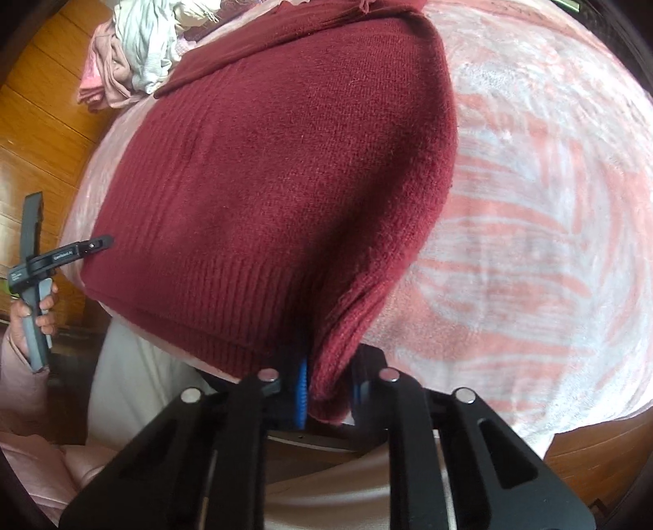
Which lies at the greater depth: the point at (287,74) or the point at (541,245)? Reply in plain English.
Between the point at (287,74) and the point at (541,245), the object deeper in the scene is the point at (287,74).
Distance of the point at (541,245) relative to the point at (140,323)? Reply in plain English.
Measured in 3D, the distance from the point at (140,323) to the point at (541,245) is 297 millimetres.
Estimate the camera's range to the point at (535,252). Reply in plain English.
The distance from the camera to the point at (535,252) comes out to 93 millimetres.
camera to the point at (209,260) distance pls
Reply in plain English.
Measured from the camera, the point at (209,260) is 150 millimetres away.
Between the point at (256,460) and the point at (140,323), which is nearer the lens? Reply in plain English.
Of the two, the point at (140,323) and the point at (256,460), the one nearest the camera is the point at (256,460).
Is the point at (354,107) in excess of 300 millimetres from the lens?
No.
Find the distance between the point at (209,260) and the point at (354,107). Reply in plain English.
The distance separating the point at (209,260) and the point at (354,107) is roughly 142 millimetres.
